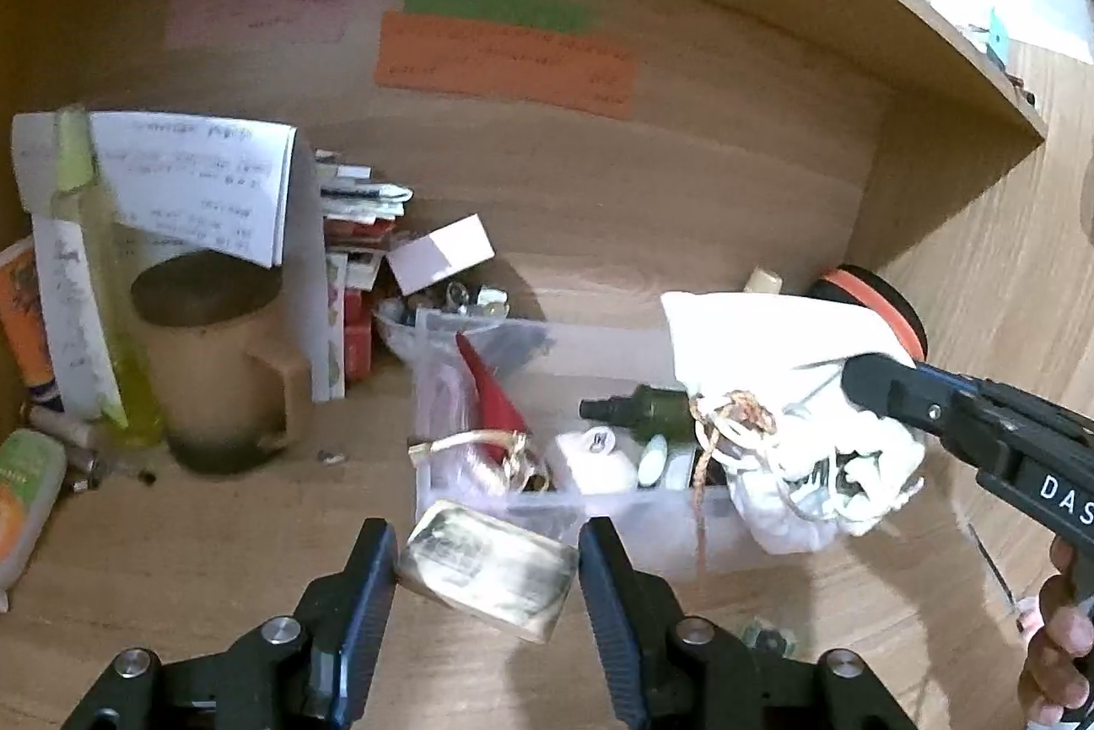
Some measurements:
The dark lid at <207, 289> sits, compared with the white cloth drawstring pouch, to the left in the photo.
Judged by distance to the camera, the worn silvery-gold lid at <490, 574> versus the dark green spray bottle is closer.
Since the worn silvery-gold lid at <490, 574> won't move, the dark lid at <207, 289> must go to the right in the image to meet it.
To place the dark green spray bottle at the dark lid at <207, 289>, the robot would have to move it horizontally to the left in the image.
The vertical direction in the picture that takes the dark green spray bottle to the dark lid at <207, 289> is up.
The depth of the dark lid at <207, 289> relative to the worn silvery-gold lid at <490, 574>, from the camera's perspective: farther.
